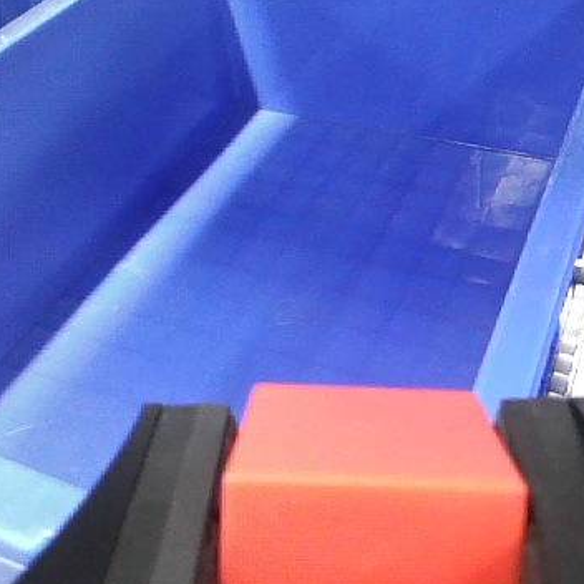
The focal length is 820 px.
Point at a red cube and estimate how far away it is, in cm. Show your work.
Location: (372, 518)
Edge pixels: (221, 520), (526, 520)
Apparent size = 526 - 221 = 305 px
True size ≈ 3.4 cm
Depth = focal length × true size / apparent size = 820 × 3.4 / 305 = 9.1 cm
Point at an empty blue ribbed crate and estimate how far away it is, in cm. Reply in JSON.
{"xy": [327, 244], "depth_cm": 57.6}
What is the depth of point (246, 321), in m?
0.524
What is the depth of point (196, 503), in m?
0.090
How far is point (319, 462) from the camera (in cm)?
9.3
